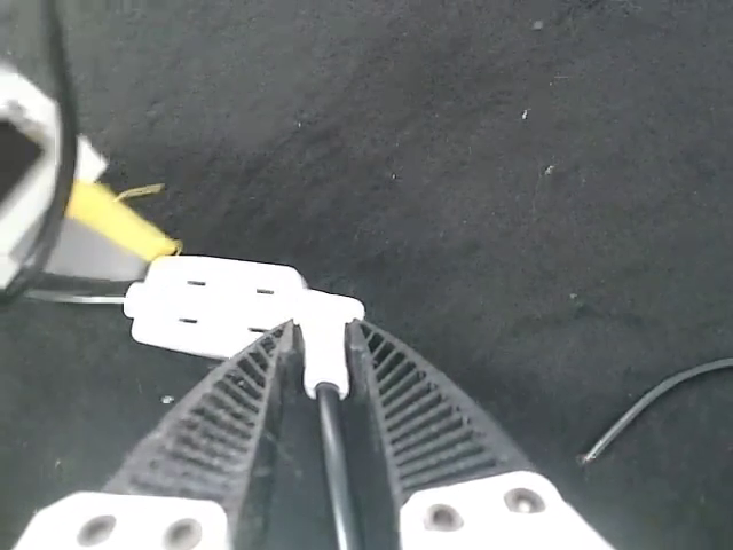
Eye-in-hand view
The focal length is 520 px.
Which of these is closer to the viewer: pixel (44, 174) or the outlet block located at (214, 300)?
pixel (44, 174)

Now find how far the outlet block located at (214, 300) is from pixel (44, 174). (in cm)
5.9cm

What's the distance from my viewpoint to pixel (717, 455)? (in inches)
6.2in

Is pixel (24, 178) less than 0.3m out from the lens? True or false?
true

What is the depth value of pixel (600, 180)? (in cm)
18.2cm

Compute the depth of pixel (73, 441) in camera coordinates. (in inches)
6.7in

